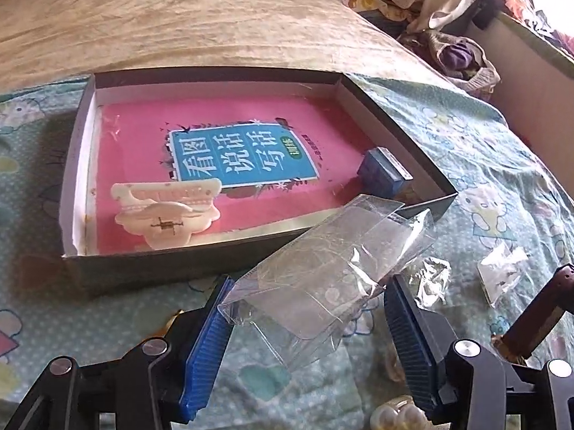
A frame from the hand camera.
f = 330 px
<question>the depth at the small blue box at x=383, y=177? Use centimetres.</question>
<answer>28.2</answer>
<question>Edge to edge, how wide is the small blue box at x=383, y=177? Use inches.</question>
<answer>1.6</answer>
